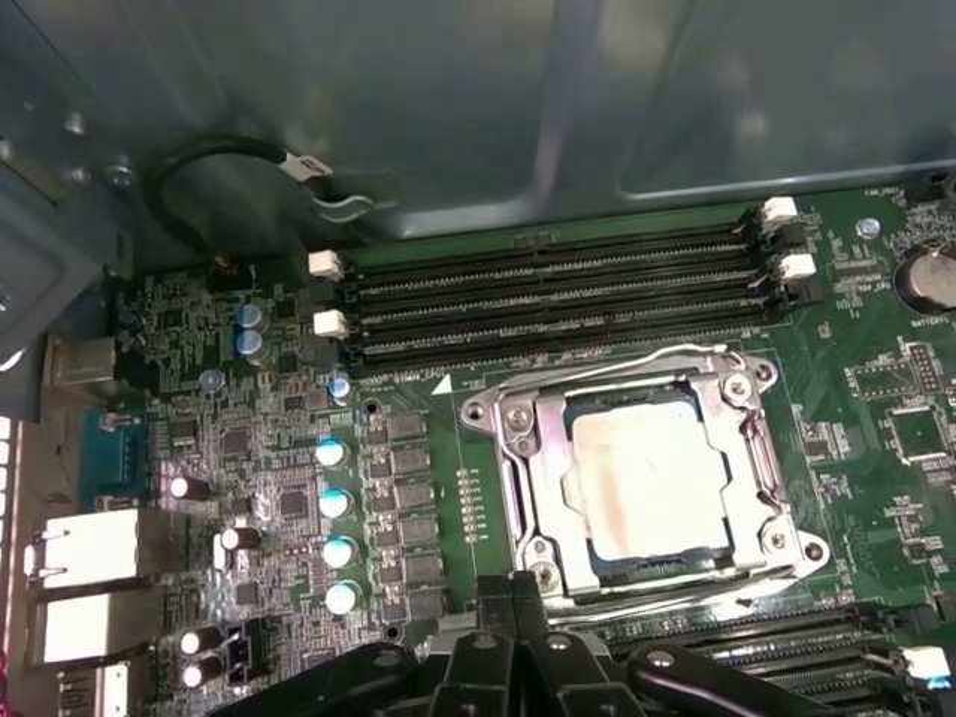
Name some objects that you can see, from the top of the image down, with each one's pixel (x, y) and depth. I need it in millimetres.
black cable: [154, 181]; 146 mm
black RAM slot: [611, 260]; 201 mm
black RAM slot: [562, 278]; 197 mm
black RAM slot: [589, 308]; 195 mm
blue-topped cylindrical capacitor: [248, 315]; 186 mm
blue-topped cylindrical capacitor: [251, 345]; 183 mm
black RAM slot: [396, 359]; 188 mm
blue-topped cylindrical capacitor: [339, 389]; 179 mm
green computer motherboard: [861, 411]; 189 mm
blue-topped cylindrical capacitor: [330, 453]; 174 mm
silver CPU processor: [653, 483]; 173 mm
blue-topped cylindrical capacitor: [335, 502]; 170 mm
black RAM slot: [761, 626]; 168 mm
black RAM slot: [755, 649]; 166 mm
black RAM slot: [820, 656]; 165 mm

